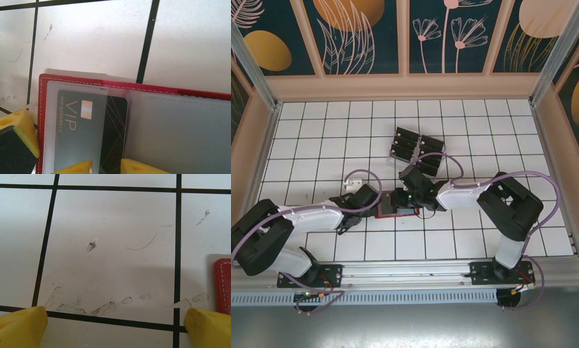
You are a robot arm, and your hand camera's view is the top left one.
Could you estimate how far the black credit card at (94, 129) is from the fingertips of the gripper in millimetres?
=> roughly 26 millimetres
